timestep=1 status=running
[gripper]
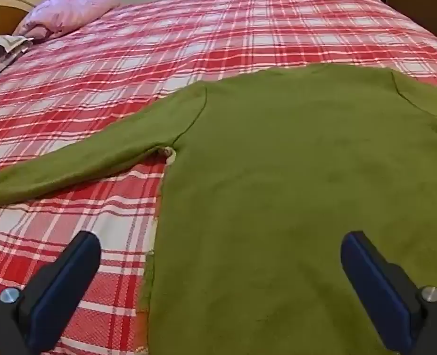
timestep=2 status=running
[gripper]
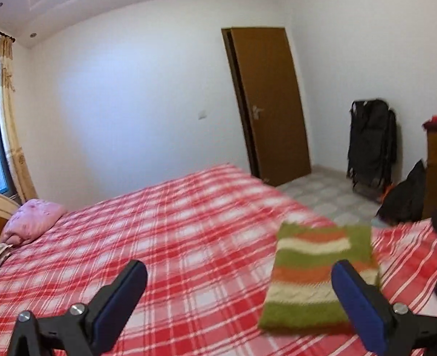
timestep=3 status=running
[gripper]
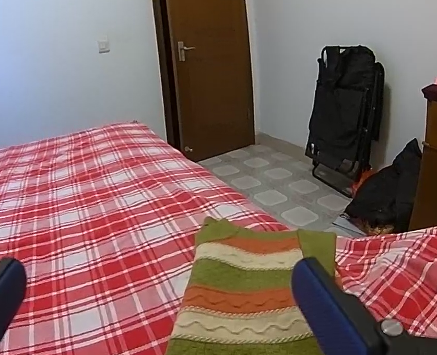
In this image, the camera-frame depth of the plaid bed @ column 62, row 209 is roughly 26.3 inches.
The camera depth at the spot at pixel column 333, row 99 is 74.0 inches.
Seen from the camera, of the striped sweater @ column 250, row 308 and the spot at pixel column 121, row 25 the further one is the spot at pixel column 121, row 25.
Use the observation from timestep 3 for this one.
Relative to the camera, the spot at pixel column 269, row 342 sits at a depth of 11.9 inches.
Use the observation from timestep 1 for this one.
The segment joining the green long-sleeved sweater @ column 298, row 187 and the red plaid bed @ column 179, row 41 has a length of 22.0 inches.
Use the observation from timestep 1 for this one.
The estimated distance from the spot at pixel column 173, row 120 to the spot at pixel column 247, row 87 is 5.1 inches.
